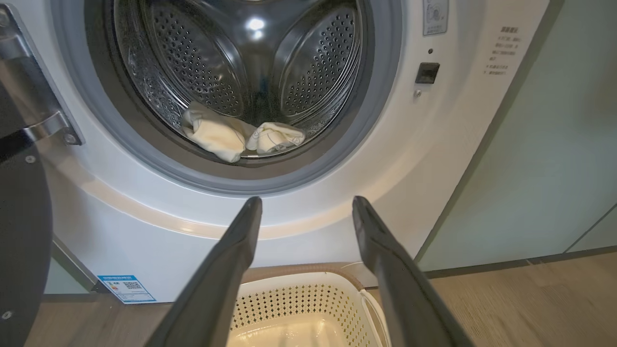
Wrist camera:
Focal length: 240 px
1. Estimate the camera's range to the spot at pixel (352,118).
29.3cm
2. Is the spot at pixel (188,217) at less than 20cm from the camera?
no
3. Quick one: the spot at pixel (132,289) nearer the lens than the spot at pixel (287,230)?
no
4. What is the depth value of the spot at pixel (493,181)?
35.6cm
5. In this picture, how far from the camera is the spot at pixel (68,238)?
34.5cm
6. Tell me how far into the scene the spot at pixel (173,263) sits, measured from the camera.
40.6cm
